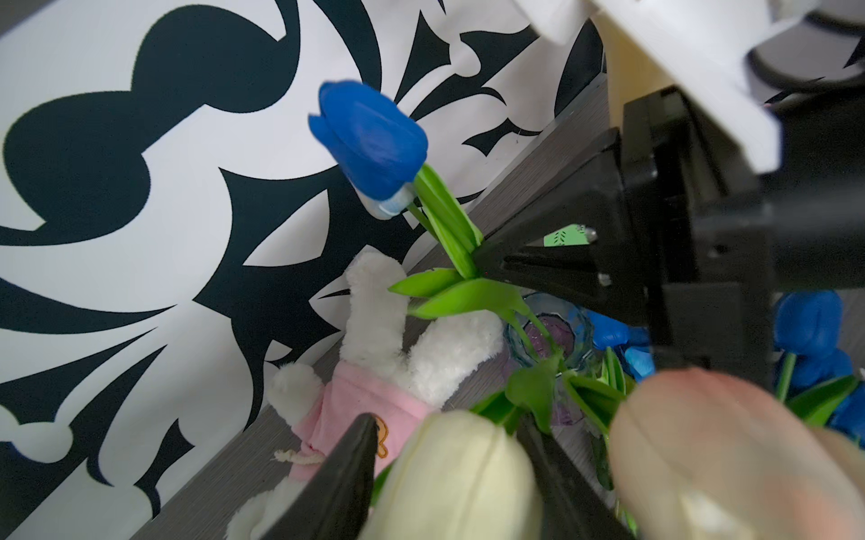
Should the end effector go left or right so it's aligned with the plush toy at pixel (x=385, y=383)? Left
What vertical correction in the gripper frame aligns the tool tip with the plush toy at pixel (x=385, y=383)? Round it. Down 15 centimetres
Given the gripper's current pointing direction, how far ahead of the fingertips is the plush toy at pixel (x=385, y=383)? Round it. 15 centimetres
